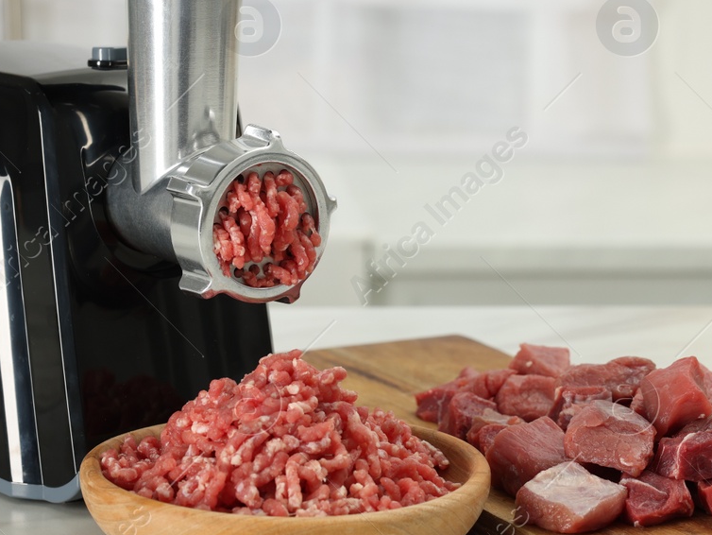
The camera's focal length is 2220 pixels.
How far off is the grinder feed tube at <194, 119> from whoever took this picture? -> 1125 mm
distance camera the minced meat in bowl at <280, 451> -> 1055 mm
Distance from the electric meat grinder at <74, 151> to the grinder feed tube at <194, 119>? -> 81 mm
Please estimate how far the minced meat in bowl at <280, 451> lies from the pile of meat cubes at <632, 444>. -> 194 mm
how far away is pixel <105, 199> from pixel <691, 415> -> 327 mm
Work out how far the electric meat grinder at <74, 151> is from the camera's viewpoint. -> 1168 mm
What's the range from the camera to the pile of meat cubes at <632, 444>? -> 1141 mm
